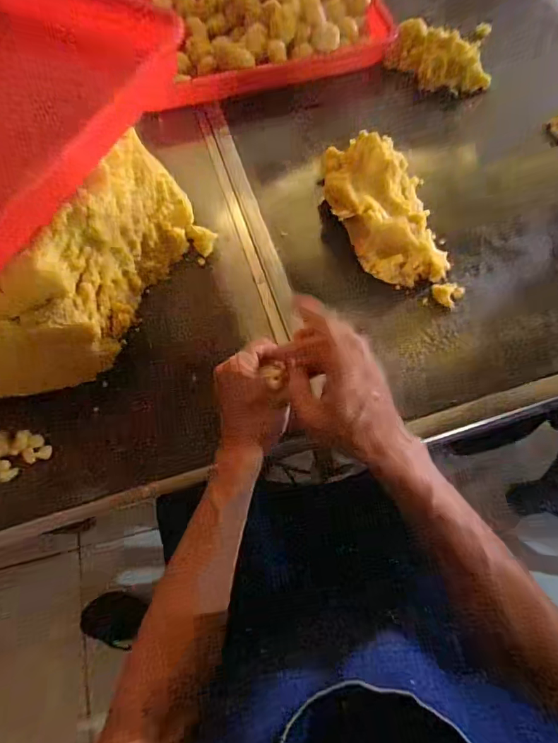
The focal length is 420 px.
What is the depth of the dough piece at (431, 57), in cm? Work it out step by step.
Edge pixels: (383, 62), (482, 62)
Physical size ≈ 14.1 cm
Size in pixels = 482 - 383 = 99 px
Depth = focal length * physical size / size in pixels = 420 * 14.1 / 99 = 59.8 cm
